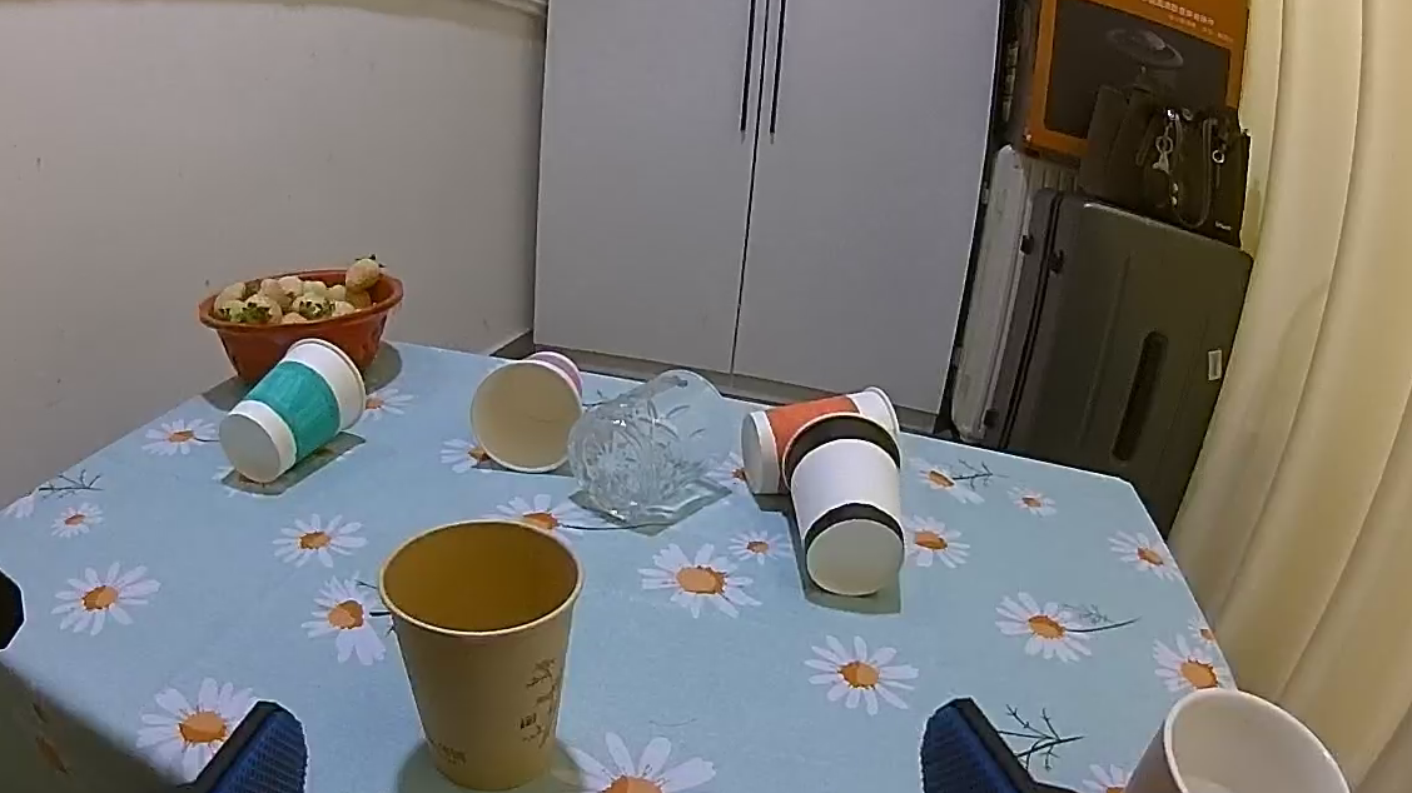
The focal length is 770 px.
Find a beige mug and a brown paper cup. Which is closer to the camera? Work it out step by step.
Beige mug: at (1239, 789), depth ~ 23.5 cm
Brown paper cup: at (481, 597), depth ~ 29.4 cm
Compare the depths: 23.5 < 29.4
Closer to the camera: beige mug
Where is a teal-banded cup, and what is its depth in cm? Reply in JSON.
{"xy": [307, 399], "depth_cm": 48.3}
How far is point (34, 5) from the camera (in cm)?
49.4
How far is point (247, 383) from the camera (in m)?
0.625
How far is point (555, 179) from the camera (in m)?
1.717
